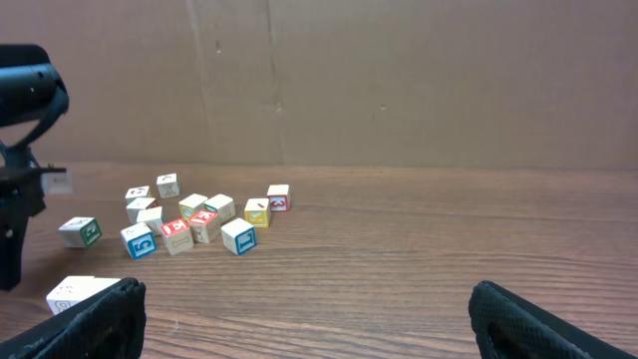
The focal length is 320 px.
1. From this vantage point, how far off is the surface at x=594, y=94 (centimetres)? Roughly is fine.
51
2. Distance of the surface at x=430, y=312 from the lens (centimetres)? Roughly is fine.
31
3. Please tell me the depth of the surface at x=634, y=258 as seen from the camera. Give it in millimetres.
364
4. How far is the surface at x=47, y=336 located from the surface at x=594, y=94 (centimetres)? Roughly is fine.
69
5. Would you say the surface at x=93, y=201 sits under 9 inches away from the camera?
Nope
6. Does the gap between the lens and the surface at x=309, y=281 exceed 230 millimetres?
Yep
